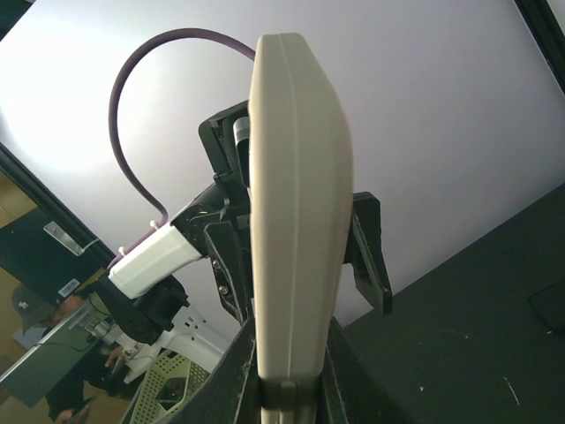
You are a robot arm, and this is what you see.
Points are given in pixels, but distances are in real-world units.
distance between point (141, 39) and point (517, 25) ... 727 mm
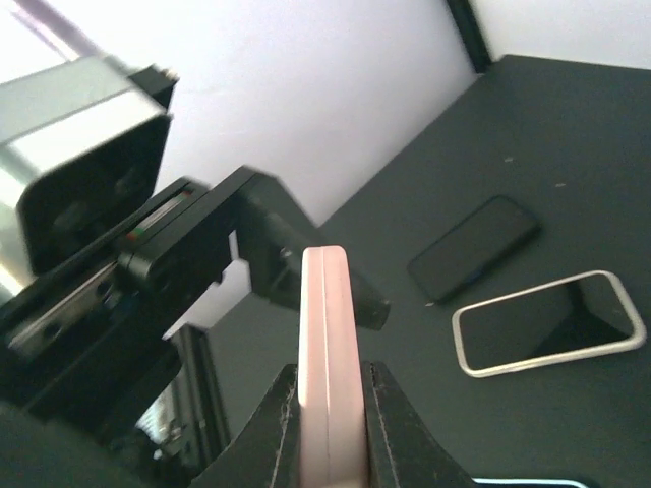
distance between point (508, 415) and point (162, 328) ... 320 mm
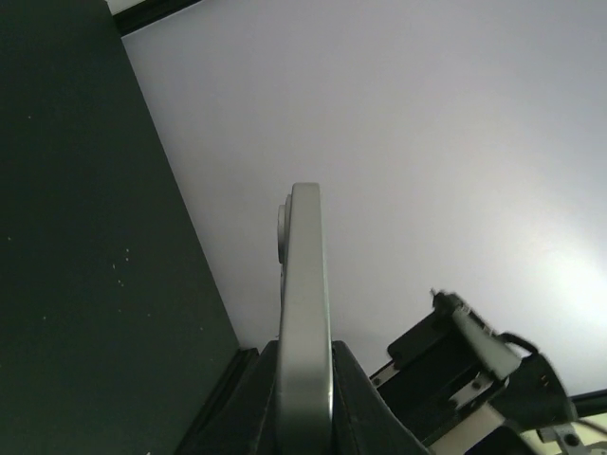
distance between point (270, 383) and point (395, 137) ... 699 mm
